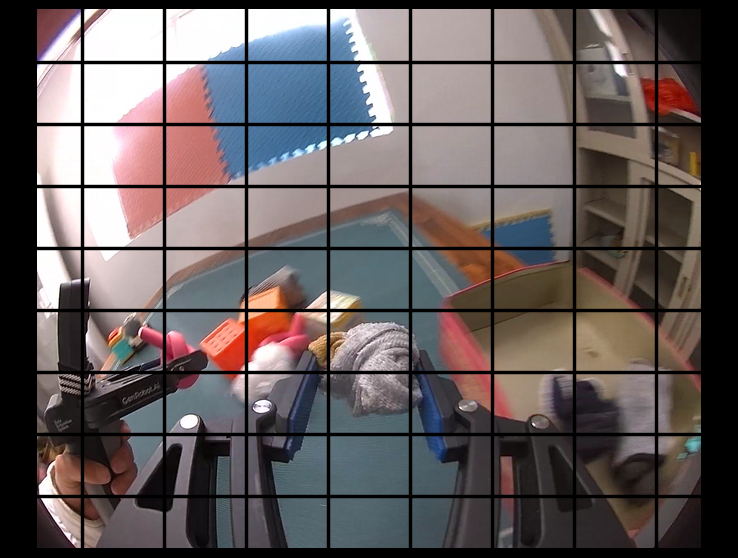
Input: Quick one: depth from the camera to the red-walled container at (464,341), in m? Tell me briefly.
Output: About 0.175 meters from the camera.
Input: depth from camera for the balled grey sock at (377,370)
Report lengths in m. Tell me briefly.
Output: 0.095 meters from the camera.
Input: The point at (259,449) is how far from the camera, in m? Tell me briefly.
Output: Somewhere near 0.056 meters.
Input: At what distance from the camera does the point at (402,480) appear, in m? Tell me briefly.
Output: 0.147 meters, roughly.
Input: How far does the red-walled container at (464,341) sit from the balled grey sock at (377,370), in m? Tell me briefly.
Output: Roughly 0.105 meters.
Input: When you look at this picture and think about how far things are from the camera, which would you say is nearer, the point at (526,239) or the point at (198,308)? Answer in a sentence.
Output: The point at (198,308) is in front.
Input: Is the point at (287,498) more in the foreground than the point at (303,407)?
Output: no
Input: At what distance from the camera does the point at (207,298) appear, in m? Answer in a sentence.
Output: It's 0.508 meters away.
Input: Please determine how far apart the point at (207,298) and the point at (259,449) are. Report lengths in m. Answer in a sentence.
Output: It's about 0.561 meters.
